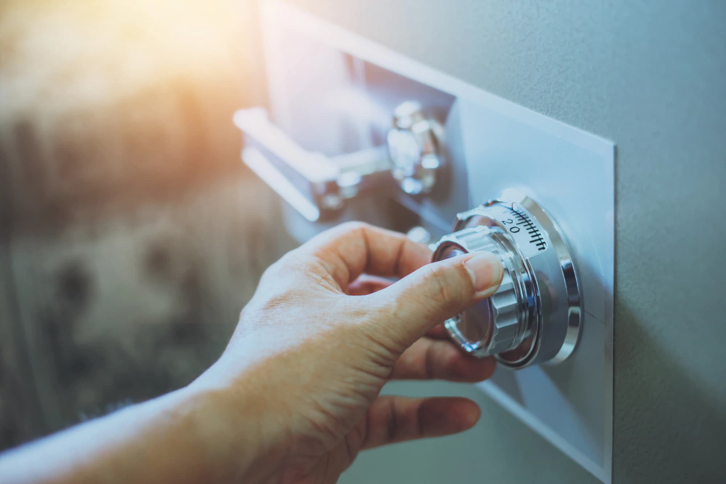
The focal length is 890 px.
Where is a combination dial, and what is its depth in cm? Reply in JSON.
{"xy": [523, 286], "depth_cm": 35.9}
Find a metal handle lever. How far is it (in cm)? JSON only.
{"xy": [308, 168], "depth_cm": 47.2}
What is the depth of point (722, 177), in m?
0.29
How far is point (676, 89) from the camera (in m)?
0.30
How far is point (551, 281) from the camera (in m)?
0.35
